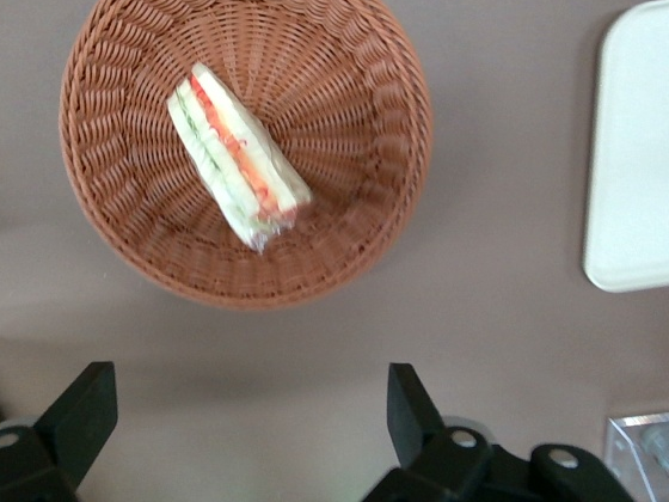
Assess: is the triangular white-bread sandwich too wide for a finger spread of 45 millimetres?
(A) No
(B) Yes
(B)
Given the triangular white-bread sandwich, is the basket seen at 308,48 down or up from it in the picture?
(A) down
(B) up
(B)
